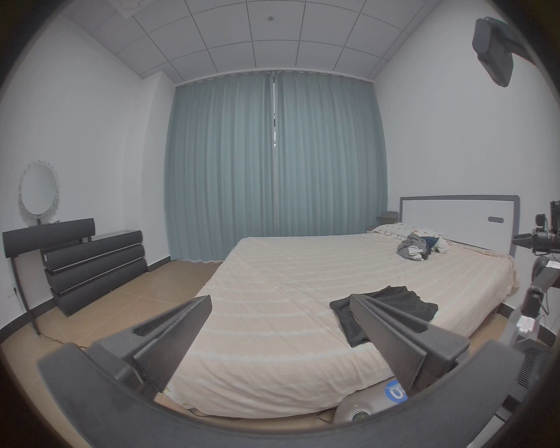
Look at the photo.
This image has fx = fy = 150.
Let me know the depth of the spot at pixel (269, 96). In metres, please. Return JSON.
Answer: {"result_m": 1.76}
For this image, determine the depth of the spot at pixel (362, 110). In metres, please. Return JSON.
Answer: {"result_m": 1.80}
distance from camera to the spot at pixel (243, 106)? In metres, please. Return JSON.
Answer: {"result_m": 1.77}
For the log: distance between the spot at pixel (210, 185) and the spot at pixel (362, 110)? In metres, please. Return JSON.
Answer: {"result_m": 2.51}
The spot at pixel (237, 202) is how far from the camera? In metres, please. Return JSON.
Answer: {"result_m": 1.93}
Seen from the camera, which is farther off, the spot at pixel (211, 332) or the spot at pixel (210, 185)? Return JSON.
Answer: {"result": "spot at pixel (210, 185)"}
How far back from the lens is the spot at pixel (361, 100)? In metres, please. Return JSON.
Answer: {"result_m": 1.78}
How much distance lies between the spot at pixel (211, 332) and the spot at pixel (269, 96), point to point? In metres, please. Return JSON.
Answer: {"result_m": 2.54}
